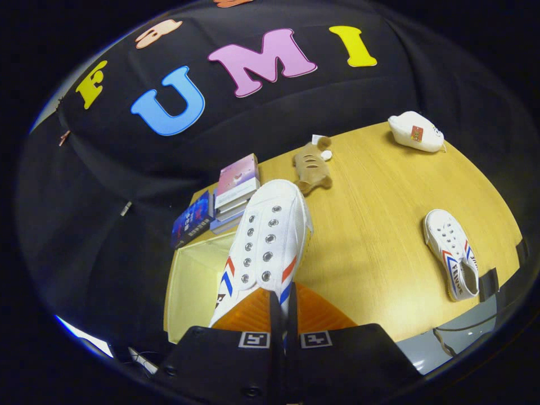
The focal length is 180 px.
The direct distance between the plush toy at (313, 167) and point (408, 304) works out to 19.0 inches.
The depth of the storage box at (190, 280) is 14.0 inches.
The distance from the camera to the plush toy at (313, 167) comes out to 21.1 inches.
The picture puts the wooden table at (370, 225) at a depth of 15.2 inches.
